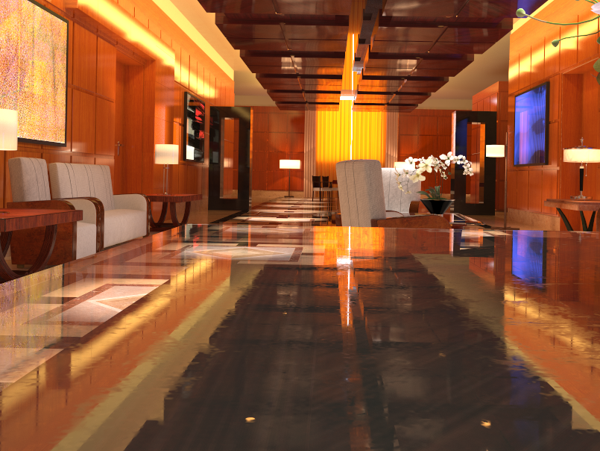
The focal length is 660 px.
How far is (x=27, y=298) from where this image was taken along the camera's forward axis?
50 cm

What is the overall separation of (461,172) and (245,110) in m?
5.40

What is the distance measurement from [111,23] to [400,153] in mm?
19599

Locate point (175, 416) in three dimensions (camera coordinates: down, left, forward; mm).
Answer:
(73, 47, 261)

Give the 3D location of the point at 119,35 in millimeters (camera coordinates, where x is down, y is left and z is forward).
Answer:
(-2627, 2498, 9093)

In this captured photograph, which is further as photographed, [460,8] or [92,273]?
[460,8]

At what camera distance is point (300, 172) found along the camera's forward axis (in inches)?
1079

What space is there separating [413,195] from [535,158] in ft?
17.2

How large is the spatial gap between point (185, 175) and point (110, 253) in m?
13.7

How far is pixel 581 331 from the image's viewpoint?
0.41 metres

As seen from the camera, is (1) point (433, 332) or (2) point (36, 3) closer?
(1) point (433, 332)

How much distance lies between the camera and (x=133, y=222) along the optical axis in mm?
7884

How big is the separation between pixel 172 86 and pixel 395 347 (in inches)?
486

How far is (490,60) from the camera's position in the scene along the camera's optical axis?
1787 cm

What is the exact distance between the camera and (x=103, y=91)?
29.4 feet

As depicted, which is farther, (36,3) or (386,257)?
(36,3)

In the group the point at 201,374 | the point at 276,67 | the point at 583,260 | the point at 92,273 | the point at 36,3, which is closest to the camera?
the point at 201,374

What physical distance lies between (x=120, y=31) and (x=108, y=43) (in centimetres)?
23

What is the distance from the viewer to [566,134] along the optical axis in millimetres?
10765

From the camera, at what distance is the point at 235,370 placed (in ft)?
1.05

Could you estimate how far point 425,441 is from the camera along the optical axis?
9.3 inches

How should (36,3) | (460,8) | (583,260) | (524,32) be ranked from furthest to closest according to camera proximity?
(524,32) > (460,8) > (36,3) > (583,260)

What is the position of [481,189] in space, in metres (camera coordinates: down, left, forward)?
(-0.88, -4.42, 15.87)
